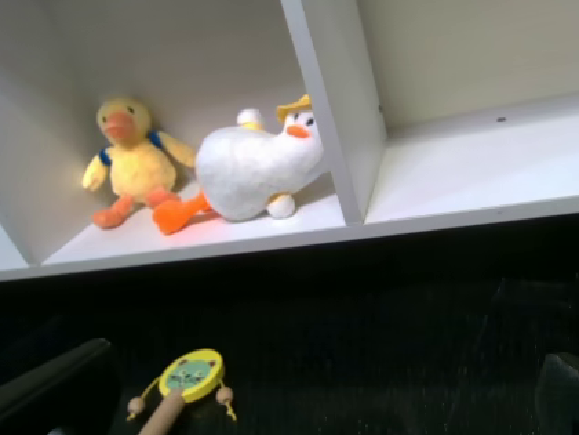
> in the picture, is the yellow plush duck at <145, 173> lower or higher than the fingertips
In the picture, the yellow plush duck at <145, 173> appears higher than the fingertips.
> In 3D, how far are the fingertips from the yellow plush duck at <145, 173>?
The Euclidean distance from the gripper fingertips to the yellow plush duck at <145, 173> is 0.348 m.
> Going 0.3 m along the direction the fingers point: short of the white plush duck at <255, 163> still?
no
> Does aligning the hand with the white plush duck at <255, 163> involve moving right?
no
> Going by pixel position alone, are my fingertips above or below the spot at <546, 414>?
In the photo, the fingertips are above the spot at <546, 414>.
